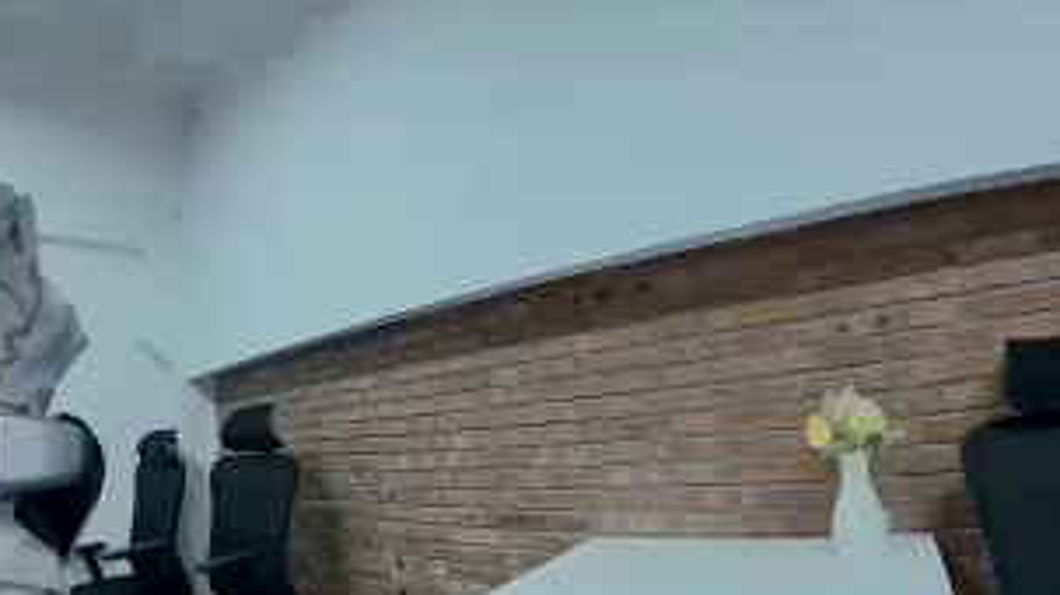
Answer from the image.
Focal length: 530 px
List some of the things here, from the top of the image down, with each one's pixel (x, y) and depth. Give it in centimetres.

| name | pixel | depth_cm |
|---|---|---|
| yellow flower bouquet | [848, 421] | 91.2 |
| white vase | [858, 516] | 89.6 |

